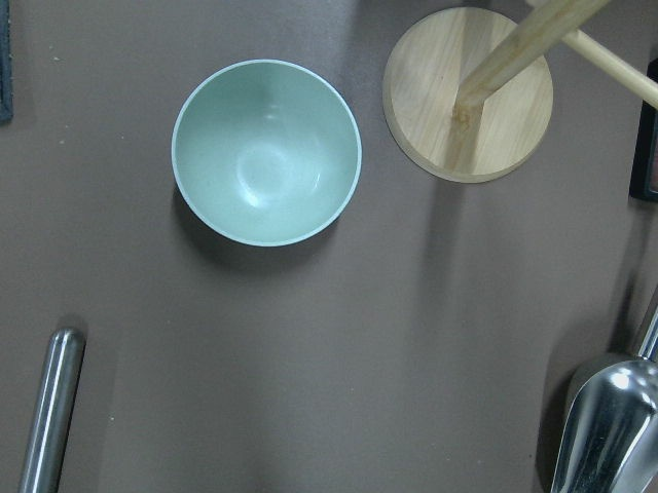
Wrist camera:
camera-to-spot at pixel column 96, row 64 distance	38.1 centimetres
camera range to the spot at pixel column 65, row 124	37.7 centimetres
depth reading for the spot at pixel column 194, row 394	37.9 centimetres
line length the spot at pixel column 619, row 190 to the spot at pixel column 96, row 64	45.7 centimetres
